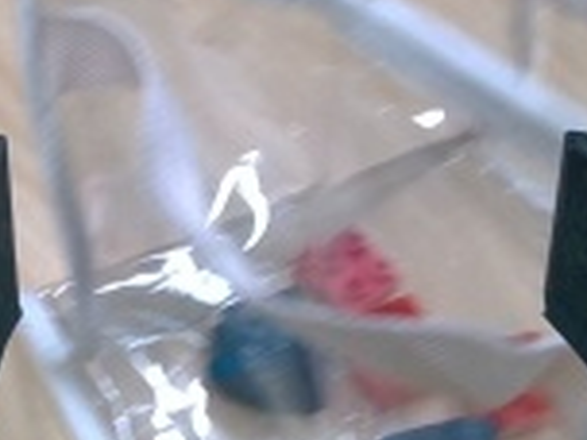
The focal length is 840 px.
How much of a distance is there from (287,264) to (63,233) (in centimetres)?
12.8

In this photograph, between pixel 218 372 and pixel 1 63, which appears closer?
pixel 218 372

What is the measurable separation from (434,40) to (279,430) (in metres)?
0.193

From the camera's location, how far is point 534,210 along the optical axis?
1.338 feet

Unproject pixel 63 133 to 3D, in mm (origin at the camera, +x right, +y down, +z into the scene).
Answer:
(-65, -24, 230)

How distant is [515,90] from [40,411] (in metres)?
0.212

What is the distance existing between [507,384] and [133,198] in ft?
0.747

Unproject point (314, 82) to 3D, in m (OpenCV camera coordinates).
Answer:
(0.010, -0.070, 0.423)

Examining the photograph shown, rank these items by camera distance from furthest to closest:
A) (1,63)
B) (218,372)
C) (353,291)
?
(1,63)
(353,291)
(218,372)

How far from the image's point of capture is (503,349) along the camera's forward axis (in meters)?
0.146

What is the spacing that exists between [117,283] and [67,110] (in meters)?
0.110

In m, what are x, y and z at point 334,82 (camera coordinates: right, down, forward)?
(0.020, -0.070, 0.427)

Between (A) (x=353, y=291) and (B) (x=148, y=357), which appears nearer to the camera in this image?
(B) (x=148, y=357)

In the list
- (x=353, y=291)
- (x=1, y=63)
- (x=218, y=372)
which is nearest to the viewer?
(x=218, y=372)

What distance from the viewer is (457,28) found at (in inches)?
19.28

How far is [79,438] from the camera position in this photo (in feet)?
0.931

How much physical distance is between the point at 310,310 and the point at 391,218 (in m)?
0.222

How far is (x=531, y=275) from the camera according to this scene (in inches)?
15.05

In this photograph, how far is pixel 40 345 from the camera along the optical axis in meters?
0.286

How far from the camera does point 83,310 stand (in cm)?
25.0

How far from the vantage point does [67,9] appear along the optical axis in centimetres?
21.7

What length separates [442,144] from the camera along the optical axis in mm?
418

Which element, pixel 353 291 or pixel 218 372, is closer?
pixel 218 372
